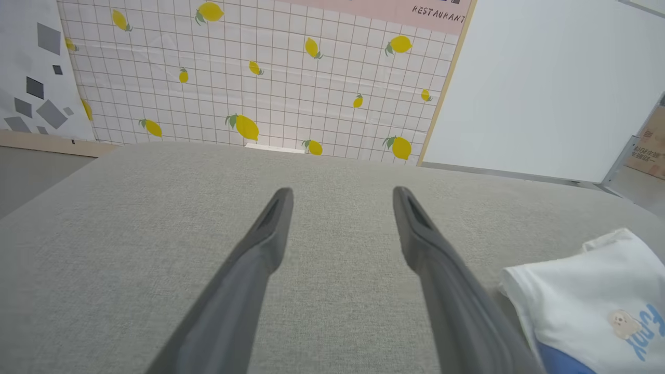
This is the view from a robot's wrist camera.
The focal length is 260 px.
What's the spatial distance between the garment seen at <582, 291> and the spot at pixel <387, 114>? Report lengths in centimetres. 78.1 cm
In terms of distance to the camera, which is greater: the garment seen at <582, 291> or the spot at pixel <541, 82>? the spot at pixel <541, 82>
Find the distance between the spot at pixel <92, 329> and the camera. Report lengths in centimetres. 16.6 cm
